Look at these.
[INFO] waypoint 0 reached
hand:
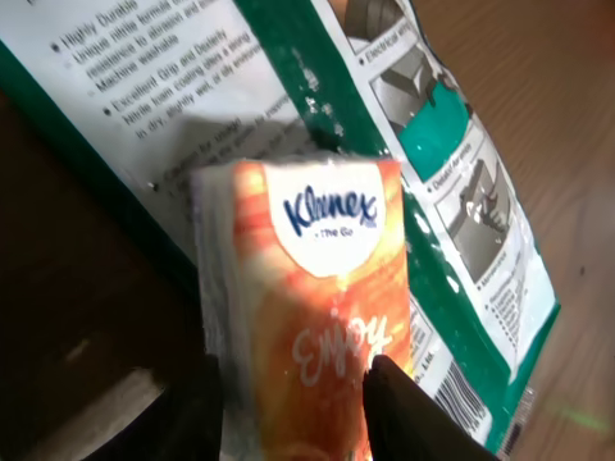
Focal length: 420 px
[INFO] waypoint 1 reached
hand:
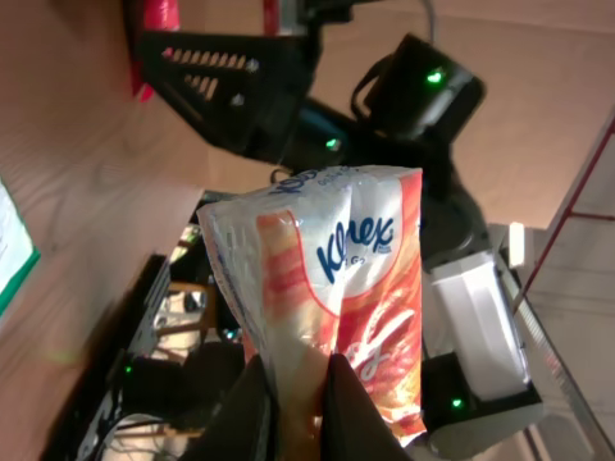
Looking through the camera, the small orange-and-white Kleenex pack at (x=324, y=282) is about 3.3 inches away.
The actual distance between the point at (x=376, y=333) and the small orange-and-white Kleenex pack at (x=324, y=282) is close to 1.3 inches.
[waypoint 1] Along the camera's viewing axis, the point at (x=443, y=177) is 12.4 inches out.
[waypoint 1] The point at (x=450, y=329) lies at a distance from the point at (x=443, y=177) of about 6.2 inches.
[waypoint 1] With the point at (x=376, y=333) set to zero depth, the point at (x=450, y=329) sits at 11.2 inches.
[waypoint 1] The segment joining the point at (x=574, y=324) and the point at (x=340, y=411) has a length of 170.6 inches.
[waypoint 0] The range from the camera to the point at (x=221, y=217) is 3.2 inches.
